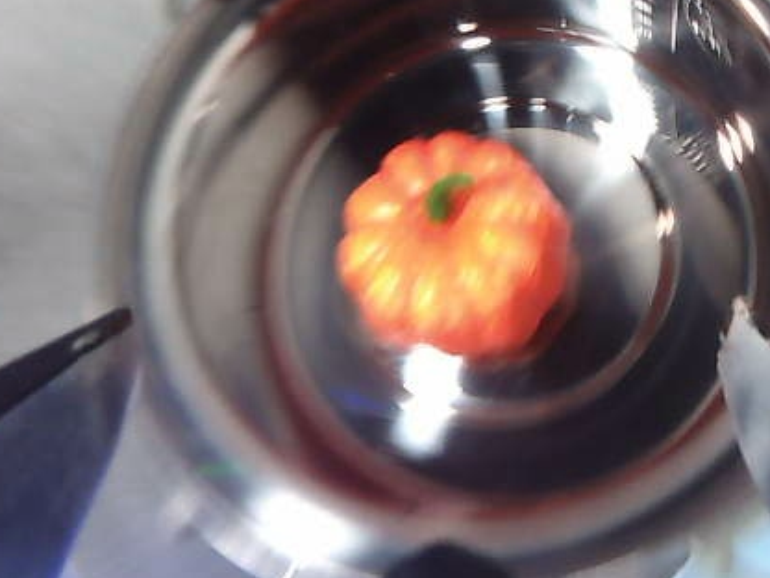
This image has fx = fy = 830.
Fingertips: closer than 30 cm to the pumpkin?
Yes.
